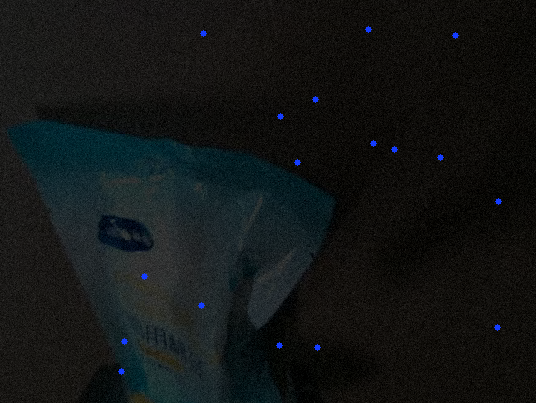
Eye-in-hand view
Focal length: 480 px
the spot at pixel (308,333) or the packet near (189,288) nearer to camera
The packet near (189,288)
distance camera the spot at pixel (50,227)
Approximately 16.1 centimetres
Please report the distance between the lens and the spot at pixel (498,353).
Approximately 22.0 centimetres
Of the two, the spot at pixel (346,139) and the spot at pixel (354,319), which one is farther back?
The spot at pixel (354,319)
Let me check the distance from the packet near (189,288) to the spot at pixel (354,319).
Approximately 7.8 centimetres
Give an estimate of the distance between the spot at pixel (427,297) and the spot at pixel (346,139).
Approximately 8.4 centimetres
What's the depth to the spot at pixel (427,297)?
Approximately 19.3 centimetres
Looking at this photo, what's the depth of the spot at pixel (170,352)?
Approximately 17.9 centimetres
